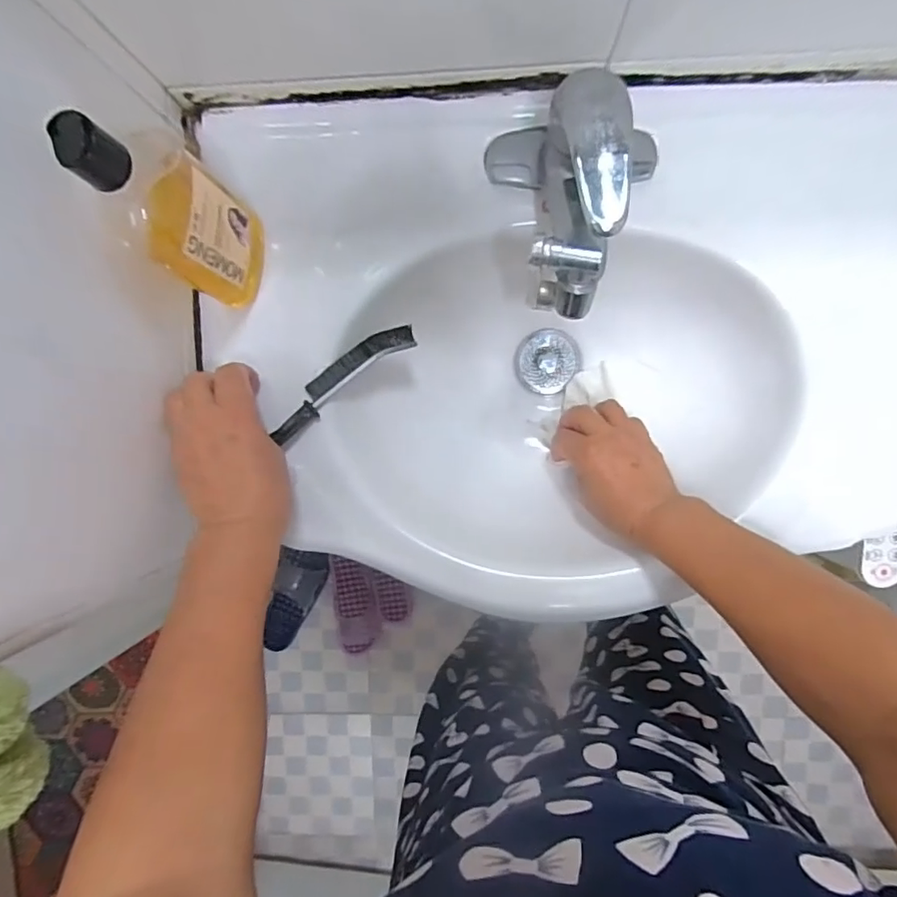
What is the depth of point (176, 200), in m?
0.34
